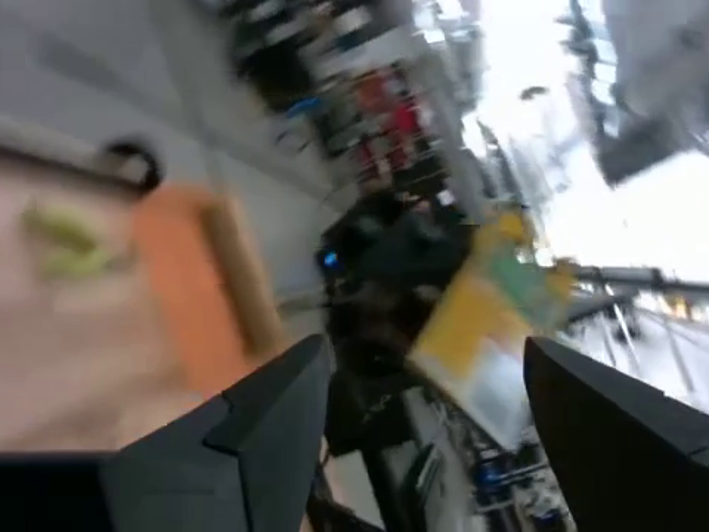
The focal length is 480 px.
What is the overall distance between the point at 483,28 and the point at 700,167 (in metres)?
2.015

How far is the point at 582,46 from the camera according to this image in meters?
3.715

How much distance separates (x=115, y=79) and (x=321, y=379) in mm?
2384

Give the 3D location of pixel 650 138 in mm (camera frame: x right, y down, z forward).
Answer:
(2290, -989, 3552)

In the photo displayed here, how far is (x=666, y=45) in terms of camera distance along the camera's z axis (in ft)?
11.023

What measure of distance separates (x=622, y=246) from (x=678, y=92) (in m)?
1.224

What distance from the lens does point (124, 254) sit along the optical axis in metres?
0.468

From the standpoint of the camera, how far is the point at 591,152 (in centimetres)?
378.4

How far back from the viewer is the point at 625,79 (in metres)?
3.593

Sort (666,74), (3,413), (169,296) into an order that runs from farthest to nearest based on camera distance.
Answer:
(666,74) → (169,296) → (3,413)

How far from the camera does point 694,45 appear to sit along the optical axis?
3.251 metres

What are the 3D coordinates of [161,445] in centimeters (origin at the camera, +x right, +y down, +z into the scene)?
(-2.4, 2.2, 6.0)

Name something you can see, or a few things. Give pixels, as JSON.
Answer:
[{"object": "held box", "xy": [491, 333]}]

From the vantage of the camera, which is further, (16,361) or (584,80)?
(584,80)

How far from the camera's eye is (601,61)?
3670 mm

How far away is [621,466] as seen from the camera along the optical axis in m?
0.068

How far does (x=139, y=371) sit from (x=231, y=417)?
1.345 feet

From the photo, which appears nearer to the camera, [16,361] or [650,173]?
[16,361]
